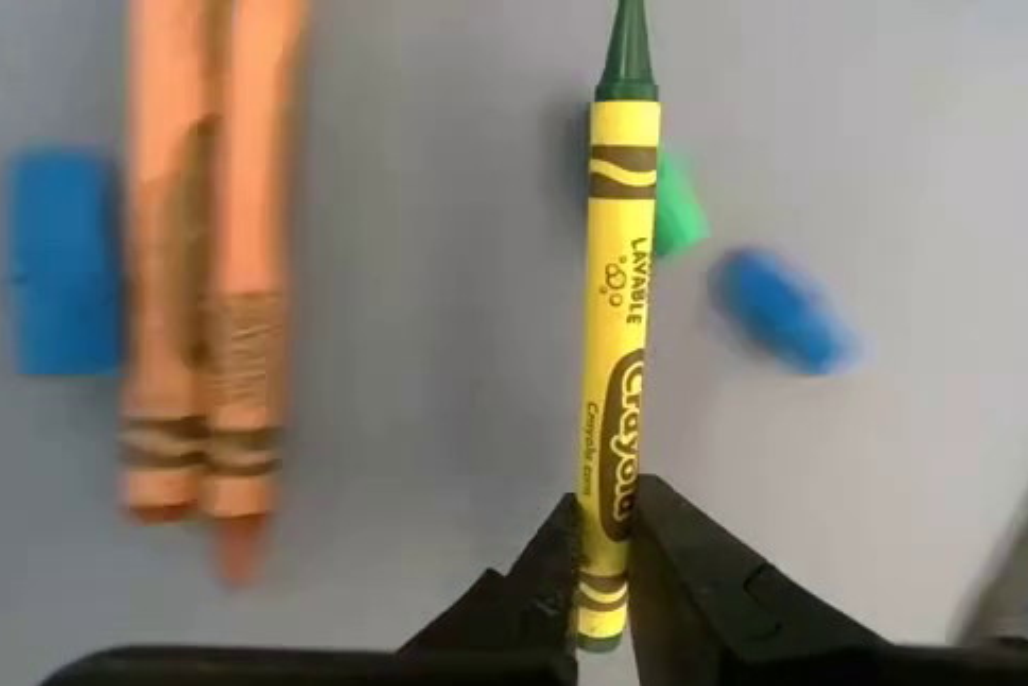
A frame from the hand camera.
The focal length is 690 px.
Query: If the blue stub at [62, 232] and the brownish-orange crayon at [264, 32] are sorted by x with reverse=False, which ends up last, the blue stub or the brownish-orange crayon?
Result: The brownish-orange crayon.
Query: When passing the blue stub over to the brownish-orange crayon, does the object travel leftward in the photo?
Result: No.
